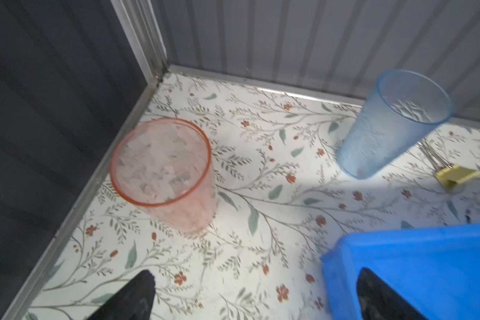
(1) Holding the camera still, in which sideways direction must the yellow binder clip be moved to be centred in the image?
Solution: left
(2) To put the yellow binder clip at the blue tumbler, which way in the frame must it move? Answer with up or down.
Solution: up
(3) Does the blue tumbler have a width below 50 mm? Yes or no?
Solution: no
